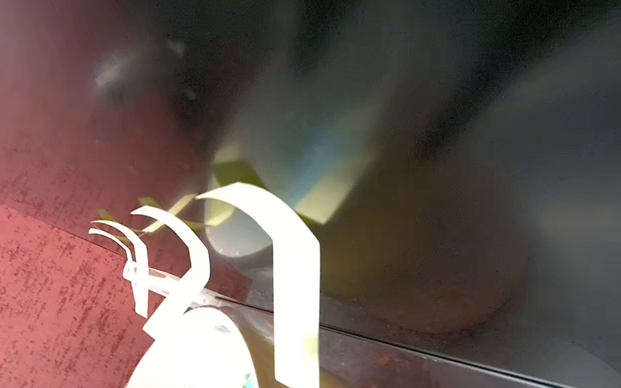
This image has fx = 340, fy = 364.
### Which one is less deep in the scene, the spot at pixel (49, 357) or the spot at pixel (281, 336)?
The spot at pixel (281, 336).

### Based on this photo, what's the distance between the spot at pixel (281, 336) and the spot at pixel (91, 322)?
27.4 in.

### dist the spot at pixel (1, 266) to the spot at pixel (107, 255)?
6.9 in.

